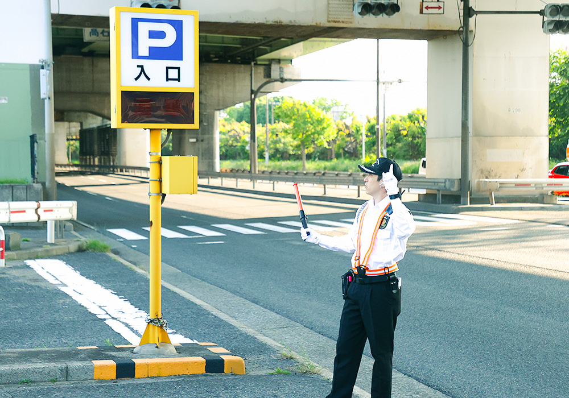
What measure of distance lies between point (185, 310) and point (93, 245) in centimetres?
578

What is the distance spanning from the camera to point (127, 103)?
5.89 meters

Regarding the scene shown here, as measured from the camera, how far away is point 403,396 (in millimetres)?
5336

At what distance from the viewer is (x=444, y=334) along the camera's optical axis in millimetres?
7289

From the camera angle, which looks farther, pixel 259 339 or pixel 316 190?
pixel 316 190

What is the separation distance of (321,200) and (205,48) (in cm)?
2234

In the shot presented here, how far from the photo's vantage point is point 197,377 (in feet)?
18.3

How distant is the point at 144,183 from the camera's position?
4694cm

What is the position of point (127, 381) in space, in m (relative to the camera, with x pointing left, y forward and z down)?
(1.24, 5.43, 1.44)

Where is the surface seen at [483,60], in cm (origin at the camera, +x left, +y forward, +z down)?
(-690, 2381, -479)

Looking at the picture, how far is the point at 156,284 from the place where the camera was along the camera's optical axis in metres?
5.99

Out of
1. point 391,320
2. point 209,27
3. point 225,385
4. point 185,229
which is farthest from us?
point 209,27

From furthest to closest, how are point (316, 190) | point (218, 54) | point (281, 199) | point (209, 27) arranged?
point (218, 54), point (316, 190), point (281, 199), point (209, 27)

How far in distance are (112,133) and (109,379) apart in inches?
2865

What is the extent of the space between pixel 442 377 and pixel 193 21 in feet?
12.3

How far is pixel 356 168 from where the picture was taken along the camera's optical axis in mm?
70188

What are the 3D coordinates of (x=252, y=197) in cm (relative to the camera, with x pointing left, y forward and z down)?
(148, 3169, -9)

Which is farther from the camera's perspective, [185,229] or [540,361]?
[185,229]

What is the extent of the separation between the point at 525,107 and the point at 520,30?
8.84ft

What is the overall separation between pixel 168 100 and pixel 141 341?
6.92ft

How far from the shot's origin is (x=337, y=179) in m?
30.3

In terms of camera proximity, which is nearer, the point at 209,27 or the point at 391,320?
the point at 391,320

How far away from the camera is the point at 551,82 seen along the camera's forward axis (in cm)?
5369
